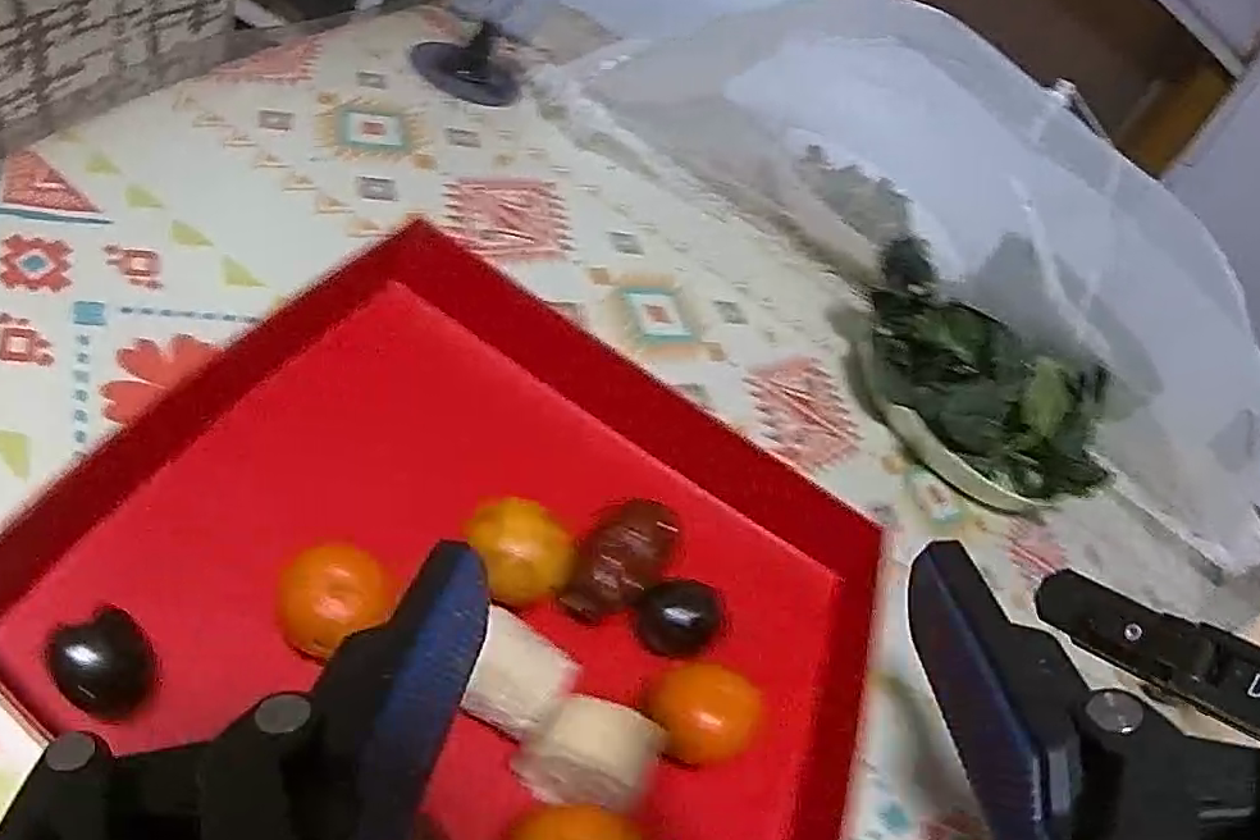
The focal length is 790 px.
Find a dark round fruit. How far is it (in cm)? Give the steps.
Position in the image: (678, 616)
Edges: (634, 618), (722, 618)
Size in pixels = 722 - 634 = 88 px
True size ≈ 2.8 cm
Distance = focal length · true size / size in pixels = 790 · 2.8 / 88 = 25.1 cm
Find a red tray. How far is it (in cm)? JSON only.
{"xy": [415, 391], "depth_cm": 27.5}
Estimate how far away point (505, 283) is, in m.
0.296
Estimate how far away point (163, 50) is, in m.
0.502
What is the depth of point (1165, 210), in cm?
59.6
